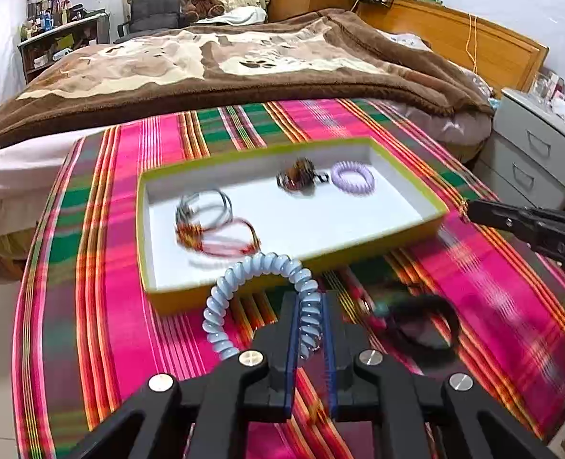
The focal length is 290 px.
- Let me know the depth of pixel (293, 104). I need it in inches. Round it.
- The distance from the camera to pixel (293, 104) is 19 inches.
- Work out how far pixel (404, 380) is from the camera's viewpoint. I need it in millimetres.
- From where the picture was taken, pixel (404, 380) is about 66 millimetres away.
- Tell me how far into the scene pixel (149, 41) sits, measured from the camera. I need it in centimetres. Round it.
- Looking through the camera, pixel (149, 41) is about 122 centimetres away.
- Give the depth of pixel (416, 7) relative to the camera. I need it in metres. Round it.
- The distance between the lens and pixel (416, 7) is 1.27 metres.
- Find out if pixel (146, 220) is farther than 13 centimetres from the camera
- Yes.
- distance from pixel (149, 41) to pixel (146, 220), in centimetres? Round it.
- Measured point to point, pixel (149, 41) and pixel (146, 220) are 150 centimetres apart.
